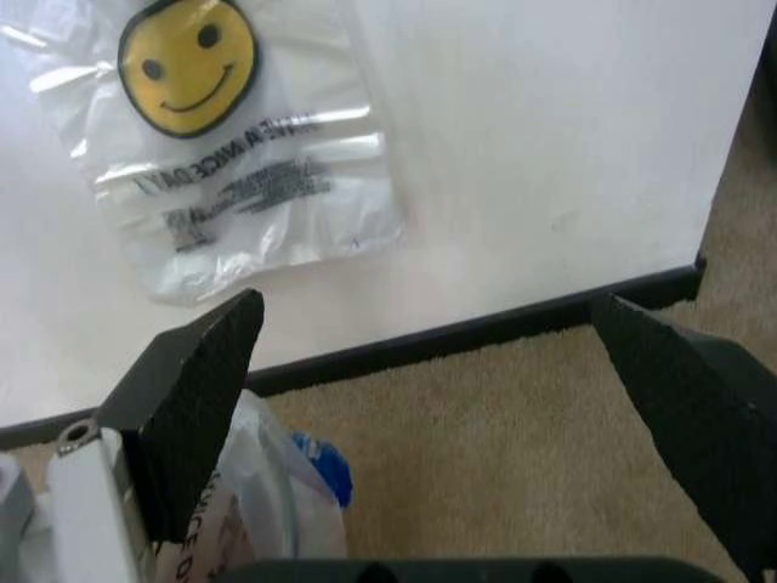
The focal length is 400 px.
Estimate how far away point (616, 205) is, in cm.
45.5
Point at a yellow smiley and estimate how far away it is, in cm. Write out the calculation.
Location: (187, 51)
Edges: (130, 97), (249, 25)
Size in the image = √((249 - 130)² + (97 - 25)²) = 139 px
Physical size ≈ 12.2 cm
Distance = focal length · physical size / size in the image = 400 · 12.2 / 139 = 35.1 cm
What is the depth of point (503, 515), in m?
0.484
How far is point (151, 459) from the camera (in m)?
0.070
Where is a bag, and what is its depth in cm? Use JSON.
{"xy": [220, 128], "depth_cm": 38.2}
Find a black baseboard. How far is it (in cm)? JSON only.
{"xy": [659, 290], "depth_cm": 52.0}
